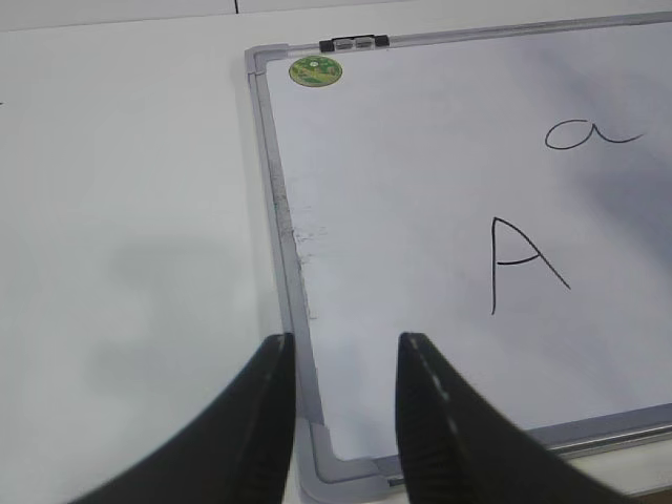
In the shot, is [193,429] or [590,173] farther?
[590,173]

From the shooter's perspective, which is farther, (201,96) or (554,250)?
(201,96)

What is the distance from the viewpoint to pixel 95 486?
0.284 metres

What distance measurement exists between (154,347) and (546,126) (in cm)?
37.9

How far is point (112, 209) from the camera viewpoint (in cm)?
41.2

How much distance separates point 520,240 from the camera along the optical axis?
1.275ft

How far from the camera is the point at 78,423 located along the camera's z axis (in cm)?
30.6

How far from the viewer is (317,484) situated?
0.911 feet

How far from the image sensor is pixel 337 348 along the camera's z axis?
13.05 inches

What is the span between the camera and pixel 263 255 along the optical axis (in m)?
0.385

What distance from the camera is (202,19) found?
0.597m

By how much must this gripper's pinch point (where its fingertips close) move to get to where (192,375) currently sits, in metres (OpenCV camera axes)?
(-0.093, 0.053, 0.205)

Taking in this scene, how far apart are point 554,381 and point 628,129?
0.273 meters

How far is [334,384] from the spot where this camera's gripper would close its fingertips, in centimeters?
20.4

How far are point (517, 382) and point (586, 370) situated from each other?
0.046 m

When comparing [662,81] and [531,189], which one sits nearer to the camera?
[531,189]

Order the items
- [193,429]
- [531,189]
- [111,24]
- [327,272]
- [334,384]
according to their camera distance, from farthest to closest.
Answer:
[111,24] > [531,189] > [327,272] > [334,384] > [193,429]

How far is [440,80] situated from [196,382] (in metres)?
0.367

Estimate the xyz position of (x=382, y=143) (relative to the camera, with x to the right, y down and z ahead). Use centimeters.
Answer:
(4.1, -8.1, 45.8)

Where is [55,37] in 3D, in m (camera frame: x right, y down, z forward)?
(-0.305, -0.214, 0.566)

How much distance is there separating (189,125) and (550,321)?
0.347 metres

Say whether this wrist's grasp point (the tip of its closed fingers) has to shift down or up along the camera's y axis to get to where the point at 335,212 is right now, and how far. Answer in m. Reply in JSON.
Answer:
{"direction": "up", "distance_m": 0.053}

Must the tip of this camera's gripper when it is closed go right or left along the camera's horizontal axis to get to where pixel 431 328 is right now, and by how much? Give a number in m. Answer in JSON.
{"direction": "right", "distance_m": 0.060}

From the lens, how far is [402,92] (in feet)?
1.654

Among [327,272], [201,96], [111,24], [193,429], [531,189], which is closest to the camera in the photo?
[193,429]

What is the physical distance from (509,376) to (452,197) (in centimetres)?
15.2

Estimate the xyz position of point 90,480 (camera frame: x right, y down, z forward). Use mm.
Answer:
(-135, 135, 286)
